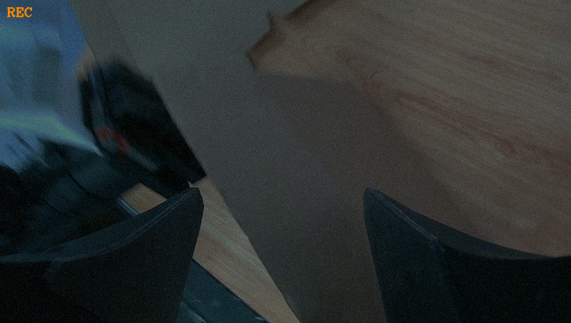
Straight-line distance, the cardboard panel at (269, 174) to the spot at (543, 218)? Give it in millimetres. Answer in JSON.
{"estimate_mm": 347}
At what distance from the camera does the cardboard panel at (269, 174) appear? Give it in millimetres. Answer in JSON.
{"estimate_mm": 152}
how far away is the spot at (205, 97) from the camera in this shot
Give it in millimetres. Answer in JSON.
{"estimate_mm": 157}
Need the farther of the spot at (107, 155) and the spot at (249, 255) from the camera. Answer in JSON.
{"estimate": "spot at (249, 255)"}
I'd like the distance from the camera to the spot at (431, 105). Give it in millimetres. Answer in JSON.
{"estimate_mm": 361}
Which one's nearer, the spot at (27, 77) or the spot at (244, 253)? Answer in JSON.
{"estimate": "spot at (27, 77)"}
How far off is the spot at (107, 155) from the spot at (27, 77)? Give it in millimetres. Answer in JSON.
{"estimate_mm": 53}
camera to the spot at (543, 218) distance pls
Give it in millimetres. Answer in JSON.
{"estimate_mm": 320}
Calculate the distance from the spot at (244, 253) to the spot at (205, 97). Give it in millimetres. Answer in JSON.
{"estimate_mm": 319}
